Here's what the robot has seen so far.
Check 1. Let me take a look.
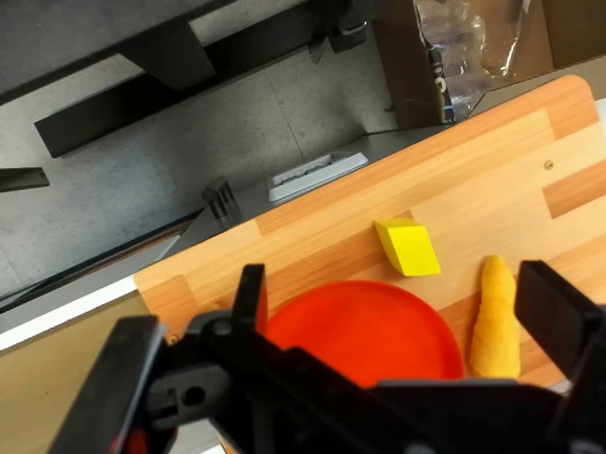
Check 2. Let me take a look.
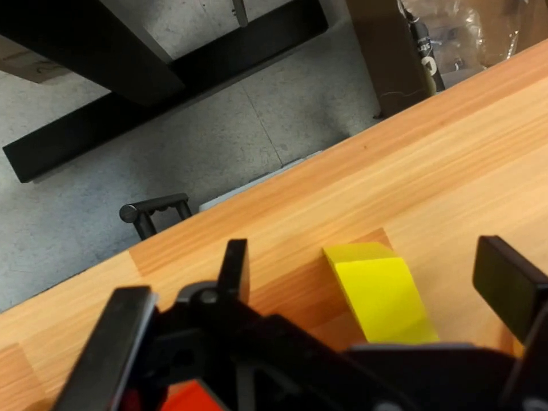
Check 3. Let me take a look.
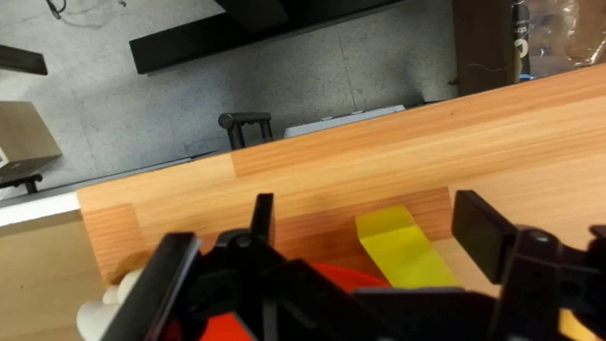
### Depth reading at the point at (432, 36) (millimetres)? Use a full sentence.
The camera sees the point at (432, 36) at a depth of 757 mm.

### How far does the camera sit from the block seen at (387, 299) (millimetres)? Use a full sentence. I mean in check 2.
The depth of the block seen at (387, 299) is 169 mm.

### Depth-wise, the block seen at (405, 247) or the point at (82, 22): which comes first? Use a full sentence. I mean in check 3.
From the camera's viewpoint, the closer of the block seen at (405, 247) and the point at (82, 22) is the block seen at (405, 247).

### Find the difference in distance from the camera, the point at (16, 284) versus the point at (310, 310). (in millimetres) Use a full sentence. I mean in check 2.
Seen from the camera, the point at (16, 284) lies further off than the point at (310, 310) by about 604 mm.

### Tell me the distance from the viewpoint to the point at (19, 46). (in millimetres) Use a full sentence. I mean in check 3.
The range from the camera to the point at (19, 46) is 847 mm.

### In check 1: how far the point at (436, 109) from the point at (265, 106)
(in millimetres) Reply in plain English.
Straight-line distance, the point at (436, 109) to the point at (265, 106): 446 mm.

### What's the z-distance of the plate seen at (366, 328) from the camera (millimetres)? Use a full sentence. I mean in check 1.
The plate seen at (366, 328) lies at roughly 386 mm from the camera.

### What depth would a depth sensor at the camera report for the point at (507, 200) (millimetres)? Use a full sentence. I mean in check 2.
The range from the camera to the point at (507, 200) is 206 mm.

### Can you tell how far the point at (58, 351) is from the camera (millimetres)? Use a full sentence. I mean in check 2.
The point at (58, 351) sits 216 mm from the camera.

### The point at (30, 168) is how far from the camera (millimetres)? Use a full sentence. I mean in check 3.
The point at (30, 168) appears at a camera distance of 829 mm.

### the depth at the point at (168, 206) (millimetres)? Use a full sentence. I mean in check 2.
The distance from the camera to the point at (168, 206) is 475 mm.

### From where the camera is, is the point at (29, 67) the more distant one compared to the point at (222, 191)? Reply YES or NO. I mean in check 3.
YES

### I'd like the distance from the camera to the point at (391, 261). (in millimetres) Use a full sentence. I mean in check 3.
The z-distance from the camera to the point at (391, 261) is 177 mm.

